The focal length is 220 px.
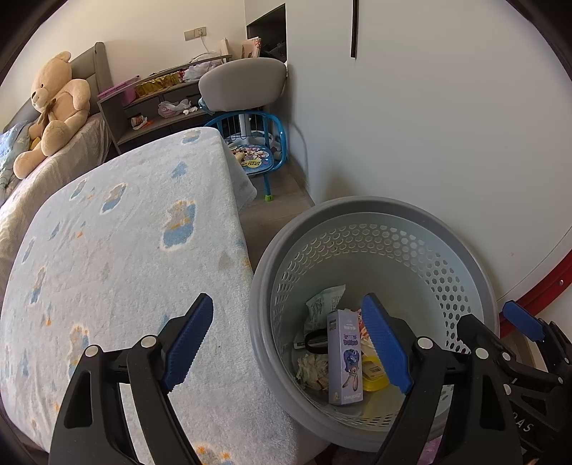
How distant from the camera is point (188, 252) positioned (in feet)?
0.782

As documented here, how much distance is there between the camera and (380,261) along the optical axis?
0.309 meters

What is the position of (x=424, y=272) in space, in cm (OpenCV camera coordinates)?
(19.6, 4.0, 27.0)

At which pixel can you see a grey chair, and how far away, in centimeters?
(243, 86), 69.3 centimeters

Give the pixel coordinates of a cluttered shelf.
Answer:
(154, 104)

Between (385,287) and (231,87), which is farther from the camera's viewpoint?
(231,87)

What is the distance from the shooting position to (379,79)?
32.0cm

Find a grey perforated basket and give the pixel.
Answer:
[455, 251]

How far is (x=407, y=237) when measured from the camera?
0.265 m

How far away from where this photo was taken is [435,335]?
0.240 meters

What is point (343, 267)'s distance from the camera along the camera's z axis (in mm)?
321

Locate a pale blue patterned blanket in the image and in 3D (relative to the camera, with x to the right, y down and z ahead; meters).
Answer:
[118,258], at (-0.230, 0.019, 0.235)

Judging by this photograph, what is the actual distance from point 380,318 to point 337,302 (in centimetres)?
27.4

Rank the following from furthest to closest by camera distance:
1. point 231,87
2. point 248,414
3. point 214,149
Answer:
point 231,87, point 214,149, point 248,414

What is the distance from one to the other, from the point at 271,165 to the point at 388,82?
1.959 feet

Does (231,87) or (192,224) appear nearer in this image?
(192,224)

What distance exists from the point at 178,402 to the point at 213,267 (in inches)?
5.71

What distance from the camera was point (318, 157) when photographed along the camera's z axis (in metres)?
0.746

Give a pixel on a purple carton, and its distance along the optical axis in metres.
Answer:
(345,361), 0.282 metres

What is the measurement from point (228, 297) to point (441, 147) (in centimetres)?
36.7

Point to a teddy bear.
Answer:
(54, 107)

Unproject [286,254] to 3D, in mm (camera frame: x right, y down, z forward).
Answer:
(-1, 10, 211)

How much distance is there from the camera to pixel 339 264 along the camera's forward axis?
0.314m
